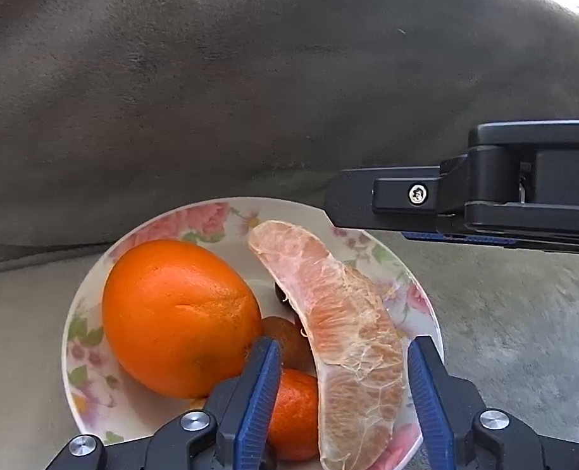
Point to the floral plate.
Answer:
(250,219)

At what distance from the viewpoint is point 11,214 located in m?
0.20

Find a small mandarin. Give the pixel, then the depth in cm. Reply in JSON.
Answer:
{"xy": [295, 414], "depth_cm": 13.3}

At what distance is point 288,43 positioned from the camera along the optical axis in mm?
188

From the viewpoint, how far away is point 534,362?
7.56 inches

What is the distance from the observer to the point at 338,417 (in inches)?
5.05

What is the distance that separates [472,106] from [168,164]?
21.2 cm

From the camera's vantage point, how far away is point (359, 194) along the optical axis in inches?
4.58

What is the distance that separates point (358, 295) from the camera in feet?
0.51

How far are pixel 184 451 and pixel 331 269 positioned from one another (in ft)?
0.34

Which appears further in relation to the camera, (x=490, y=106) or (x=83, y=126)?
(x=490, y=106)

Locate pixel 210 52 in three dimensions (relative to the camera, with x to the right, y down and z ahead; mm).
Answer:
(-41, -89, 174)

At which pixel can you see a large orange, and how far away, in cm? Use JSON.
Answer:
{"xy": [178, 316], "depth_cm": 13.3}

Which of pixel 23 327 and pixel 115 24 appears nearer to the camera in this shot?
pixel 115 24

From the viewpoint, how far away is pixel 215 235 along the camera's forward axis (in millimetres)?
224

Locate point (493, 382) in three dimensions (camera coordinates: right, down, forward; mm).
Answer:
(111, 82, 183)

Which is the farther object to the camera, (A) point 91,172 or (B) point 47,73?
(A) point 91,172

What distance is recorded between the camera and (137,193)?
22.1 centimetres

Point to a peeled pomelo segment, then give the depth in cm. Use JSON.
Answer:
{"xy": [352, 332], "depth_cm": 14.5}

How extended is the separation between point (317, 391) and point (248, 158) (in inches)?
5.79

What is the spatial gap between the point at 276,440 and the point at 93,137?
16.6 centimetres
